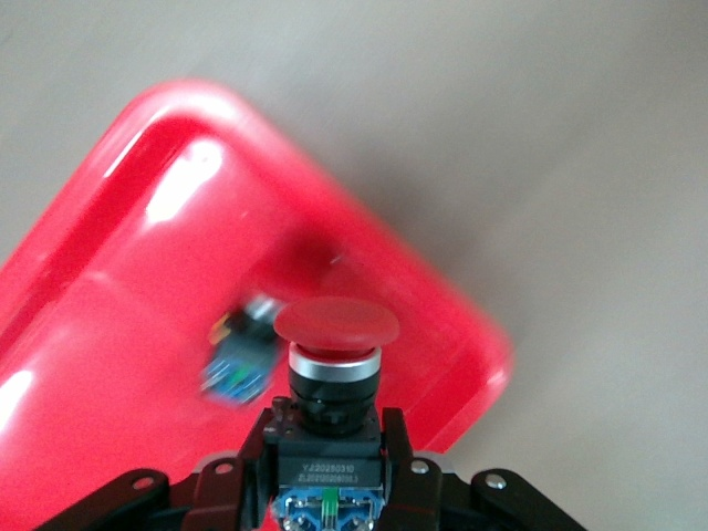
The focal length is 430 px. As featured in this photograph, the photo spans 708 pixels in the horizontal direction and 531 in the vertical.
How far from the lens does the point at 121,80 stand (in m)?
0.22

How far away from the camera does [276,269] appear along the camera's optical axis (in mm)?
259

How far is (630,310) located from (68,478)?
40.4cm

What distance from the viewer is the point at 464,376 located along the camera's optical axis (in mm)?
292

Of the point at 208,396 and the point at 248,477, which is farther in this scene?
the point at 208,396

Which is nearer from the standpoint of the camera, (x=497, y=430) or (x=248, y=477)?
(x=248, y=477)

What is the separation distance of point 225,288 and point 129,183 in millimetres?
77

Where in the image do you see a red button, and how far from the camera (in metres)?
(334,353), 0.134 metres

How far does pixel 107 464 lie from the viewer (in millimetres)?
278

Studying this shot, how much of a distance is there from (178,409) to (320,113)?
205 millimetres

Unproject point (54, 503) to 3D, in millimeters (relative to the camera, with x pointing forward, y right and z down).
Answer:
(280, -199, 154)

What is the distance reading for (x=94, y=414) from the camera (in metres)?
0.27

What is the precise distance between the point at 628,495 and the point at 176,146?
1.464 feet

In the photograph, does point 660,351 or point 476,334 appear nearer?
point 476,334

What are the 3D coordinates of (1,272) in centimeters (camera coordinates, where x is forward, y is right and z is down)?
(21.1, -17.6, 0.1)

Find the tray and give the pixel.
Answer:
(111, 332)

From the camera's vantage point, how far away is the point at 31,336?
9.62 inches

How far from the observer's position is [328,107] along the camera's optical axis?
0.782ft

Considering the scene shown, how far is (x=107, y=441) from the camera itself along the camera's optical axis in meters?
0.27
